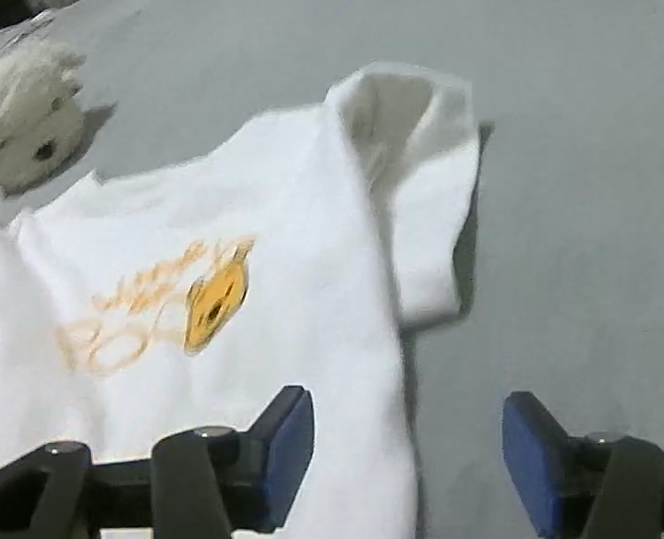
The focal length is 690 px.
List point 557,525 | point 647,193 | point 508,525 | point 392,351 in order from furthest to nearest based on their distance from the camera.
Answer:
point 647,193, point 392,351, point 508,525, point 557,525

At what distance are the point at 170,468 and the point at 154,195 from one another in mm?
362

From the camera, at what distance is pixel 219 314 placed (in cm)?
32.1

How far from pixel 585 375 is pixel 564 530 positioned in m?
0.15

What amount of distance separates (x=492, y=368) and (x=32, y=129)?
1.620ft

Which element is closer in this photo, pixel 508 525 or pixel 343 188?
pixel 508 525

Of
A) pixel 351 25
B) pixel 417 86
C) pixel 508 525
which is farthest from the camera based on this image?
pixel 351 25

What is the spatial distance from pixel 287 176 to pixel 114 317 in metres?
0.12

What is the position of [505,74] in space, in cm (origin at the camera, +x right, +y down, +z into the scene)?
(11.7, -13.3, 44.4)

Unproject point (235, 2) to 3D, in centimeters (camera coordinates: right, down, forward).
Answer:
(-13.6, -35.6, 87.1)

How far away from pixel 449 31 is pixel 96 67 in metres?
0.53

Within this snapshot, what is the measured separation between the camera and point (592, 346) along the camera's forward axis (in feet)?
0.80

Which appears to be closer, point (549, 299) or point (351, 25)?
point (549, 299)

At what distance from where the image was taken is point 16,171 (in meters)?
0.58

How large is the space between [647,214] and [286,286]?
166mm

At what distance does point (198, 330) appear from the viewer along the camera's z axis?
32.2 cm

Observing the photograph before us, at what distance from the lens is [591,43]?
0.44 metres

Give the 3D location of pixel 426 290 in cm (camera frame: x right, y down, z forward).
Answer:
(3.9, 0.9, 28.4)

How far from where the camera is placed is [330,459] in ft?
0.76

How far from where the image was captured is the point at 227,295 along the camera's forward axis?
12.82 inches

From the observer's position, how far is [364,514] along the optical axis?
212mm

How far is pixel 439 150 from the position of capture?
372 millimetres
